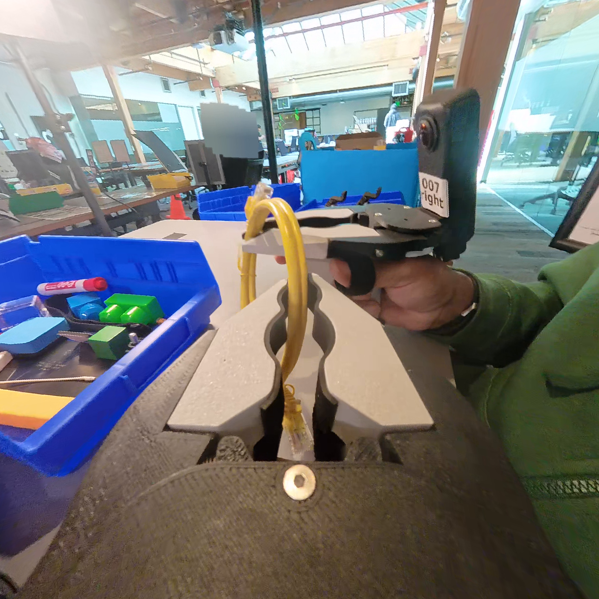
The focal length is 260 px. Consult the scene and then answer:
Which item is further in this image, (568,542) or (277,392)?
(568,542)

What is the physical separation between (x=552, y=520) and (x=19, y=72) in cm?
766.1

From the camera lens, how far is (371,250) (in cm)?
18.6

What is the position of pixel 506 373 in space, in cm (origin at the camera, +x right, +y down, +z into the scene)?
(17.8, 6.4, 22.5)

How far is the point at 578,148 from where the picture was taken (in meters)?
3.136

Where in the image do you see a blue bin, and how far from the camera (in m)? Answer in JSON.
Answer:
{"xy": [128, 364], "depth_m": 0.202}

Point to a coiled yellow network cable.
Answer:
(296,262)

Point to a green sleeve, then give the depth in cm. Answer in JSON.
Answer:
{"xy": [528, 330], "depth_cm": 25.2}

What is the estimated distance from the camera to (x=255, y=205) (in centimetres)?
17.3

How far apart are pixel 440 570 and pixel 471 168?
0.226 m

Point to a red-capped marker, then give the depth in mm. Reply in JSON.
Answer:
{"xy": [72, 286], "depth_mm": 345}

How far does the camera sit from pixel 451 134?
17.6 centimetres

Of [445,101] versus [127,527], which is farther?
[445,101]

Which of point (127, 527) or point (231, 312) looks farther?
point (231, 312)

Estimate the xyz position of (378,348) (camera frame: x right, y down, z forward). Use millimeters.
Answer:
(26, 16, 86)

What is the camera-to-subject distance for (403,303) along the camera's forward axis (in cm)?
23.9

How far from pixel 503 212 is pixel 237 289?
441.7 cm

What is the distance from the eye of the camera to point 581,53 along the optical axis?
296.1cm

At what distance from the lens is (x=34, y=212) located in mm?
1745

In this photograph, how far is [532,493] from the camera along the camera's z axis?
0.155 metres

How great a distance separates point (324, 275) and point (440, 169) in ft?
0.369
